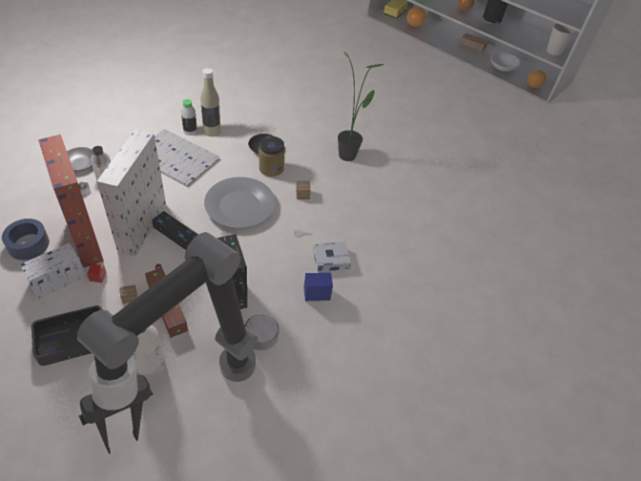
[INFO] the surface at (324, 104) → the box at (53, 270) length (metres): 1.1
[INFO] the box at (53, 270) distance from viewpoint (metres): 1.3
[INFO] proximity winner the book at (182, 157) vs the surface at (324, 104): book at (182, 157)
